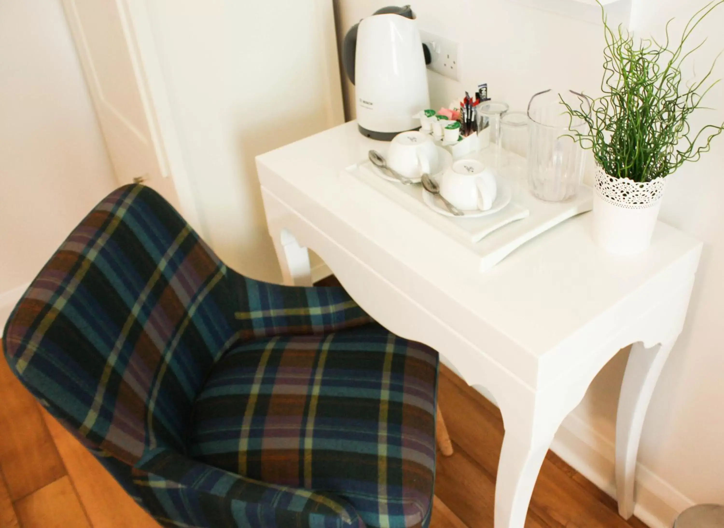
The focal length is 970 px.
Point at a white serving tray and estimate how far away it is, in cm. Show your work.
Location: (491, 226)
Edges: (342, 172), (589, 209)
Size in pixels = √((589 − 342)² + (209 − 172)²) = 250 px
Actual size ≈ 38.9 cm
Depth = focal length × actual size ÷ size in pixels = 970 × 38.9 ÷ 250 = 150.9 cm
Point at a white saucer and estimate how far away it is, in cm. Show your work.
Location: (473, 214)
Edges: (426, 205), (512, 195)
Size in pixels = √((512 − 426)² + (205 − 195)²) = 87 px
Actual size ≈ 13.7 cm
Depth = focal length × actual size ÷ size in pixels = 970 × 13.7 ÷ 87 = 152.7 cm
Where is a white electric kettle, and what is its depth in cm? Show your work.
Location: (387, 72)
Edges: (384, 7), (390, 139)
Size in pixels = √((390 − 384)² + (139 − 7)²) = 132 px
Actual size ≈ 23.4 cm
Depth = focal length × actual size ÷ size in pixels = 970 × 23.4 ÷ 132 = 172.0 cm
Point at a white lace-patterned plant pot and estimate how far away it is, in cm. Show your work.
Location: (625, 213)
Edges: (620, 254), (629, 179)
Size in pixels = √((629 − 620)² + (254 − 179)²) = 76 px
Actual size ≈ 10.9 cm
Depth = focal length × actual size ÷ size in pixels = 970 × 10.9 ÷ 76 = 139.1 cm
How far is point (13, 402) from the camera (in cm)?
220.5
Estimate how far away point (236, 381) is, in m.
1.669
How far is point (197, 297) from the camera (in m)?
1.696
